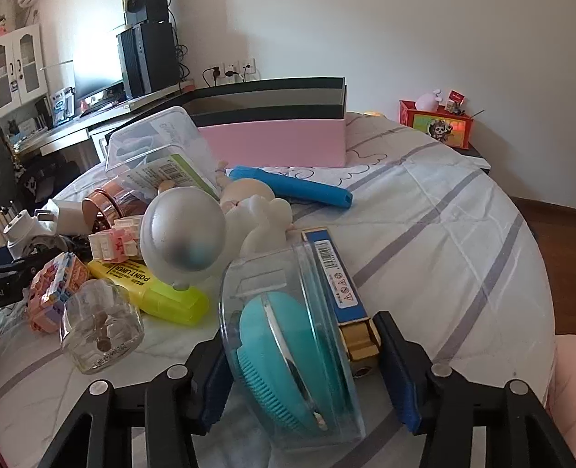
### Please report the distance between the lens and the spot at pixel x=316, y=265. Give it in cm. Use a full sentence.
The distance between the camera and the spot at pixel x=316, y=265 comes out to 9.6 cm.

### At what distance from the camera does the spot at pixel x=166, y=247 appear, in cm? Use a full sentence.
Along the camera's viewing axis, the spot at pixel x=166, y=247 is 11.2 cm out.

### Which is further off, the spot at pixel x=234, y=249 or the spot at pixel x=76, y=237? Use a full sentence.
Of the two, the spot at pixel x=234, y=249 and the spot at pixel x=76, y=237, the farther is the spot at pixel x=76, y=237.

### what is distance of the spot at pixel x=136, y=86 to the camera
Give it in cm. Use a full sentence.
The distance between the lens and the spot at pixel x=136, y=86 is 107.7 cm.

